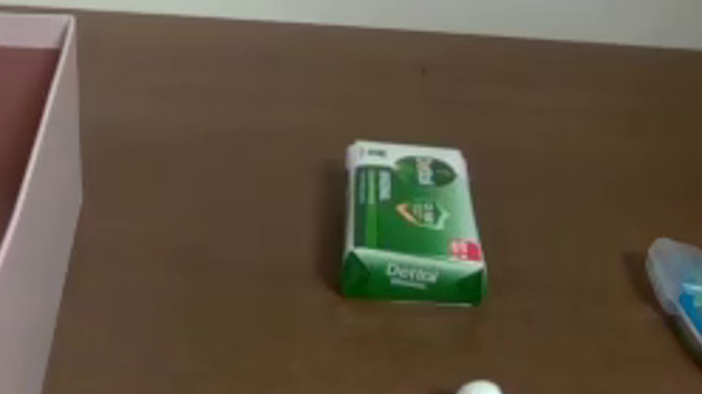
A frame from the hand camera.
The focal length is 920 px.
How wide is the green carton at pixel (414, 262), so I know how far to open the claw? approx. 5.2 cm
